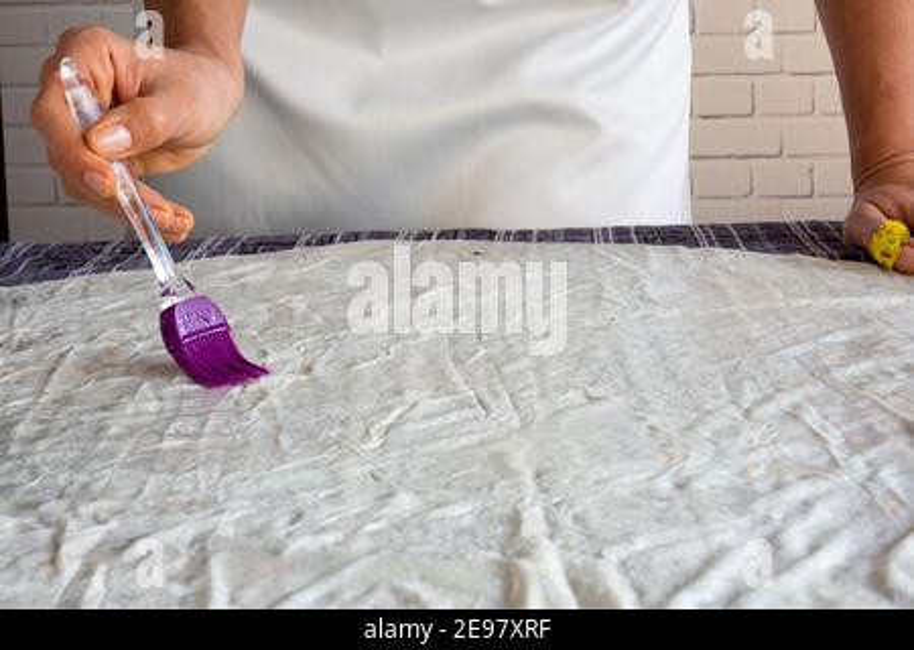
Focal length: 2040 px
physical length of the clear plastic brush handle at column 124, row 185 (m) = 0.127
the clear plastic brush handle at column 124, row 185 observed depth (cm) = 97.8
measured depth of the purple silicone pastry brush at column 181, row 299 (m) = 0.986
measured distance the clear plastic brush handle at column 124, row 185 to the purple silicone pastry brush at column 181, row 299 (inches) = 2.4
